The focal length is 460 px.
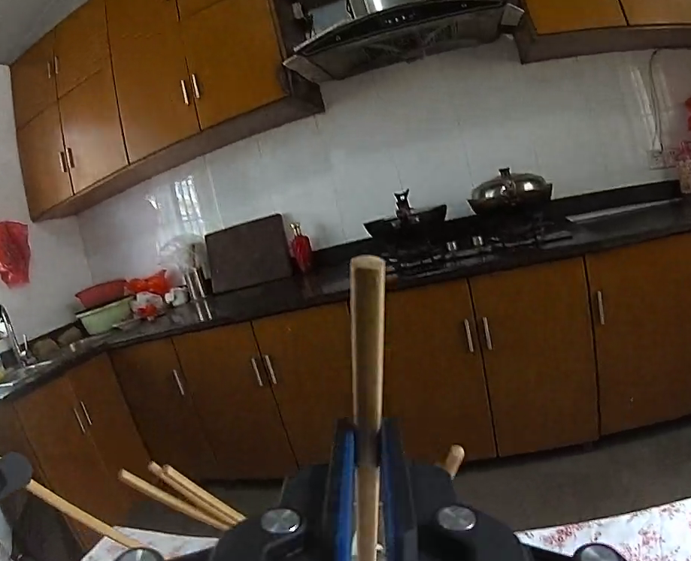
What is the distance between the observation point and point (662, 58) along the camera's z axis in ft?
4.96

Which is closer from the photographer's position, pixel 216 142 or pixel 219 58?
pixel 219 58

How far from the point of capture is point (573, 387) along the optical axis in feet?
4.47

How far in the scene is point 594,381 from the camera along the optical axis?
133.9 cm

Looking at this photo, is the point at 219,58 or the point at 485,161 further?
the point at 485,161

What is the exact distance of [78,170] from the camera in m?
1.92

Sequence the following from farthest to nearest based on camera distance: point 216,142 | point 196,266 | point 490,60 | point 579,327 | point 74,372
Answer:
point 196,266 > point 216,142 > point 490,60 > point 74,372 > point 579,327

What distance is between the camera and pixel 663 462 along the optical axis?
3.850 ft

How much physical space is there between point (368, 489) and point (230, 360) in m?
1.60

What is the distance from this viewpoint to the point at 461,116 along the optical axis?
1813mm

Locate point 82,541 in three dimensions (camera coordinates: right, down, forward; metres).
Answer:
(-1.050, 0.989, 1.378)

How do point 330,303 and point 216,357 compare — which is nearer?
point 330,303

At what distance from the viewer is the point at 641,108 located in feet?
5.22

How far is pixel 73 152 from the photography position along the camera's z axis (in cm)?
190.9

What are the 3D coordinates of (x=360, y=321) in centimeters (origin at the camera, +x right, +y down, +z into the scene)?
(0.3, 0.9, 10.0)

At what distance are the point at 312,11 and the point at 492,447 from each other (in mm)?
1958

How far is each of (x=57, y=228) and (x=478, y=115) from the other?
227.1 centimetres

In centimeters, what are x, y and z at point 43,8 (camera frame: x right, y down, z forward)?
(-165.7, -152.9, 180.5)

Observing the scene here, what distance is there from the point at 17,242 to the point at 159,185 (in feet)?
2.66

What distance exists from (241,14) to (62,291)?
172.6cm

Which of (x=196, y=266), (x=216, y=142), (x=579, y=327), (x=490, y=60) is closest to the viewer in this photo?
(x=579, y=327)

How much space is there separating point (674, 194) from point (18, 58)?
3.41 m

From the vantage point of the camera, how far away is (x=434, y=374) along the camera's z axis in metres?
1.47
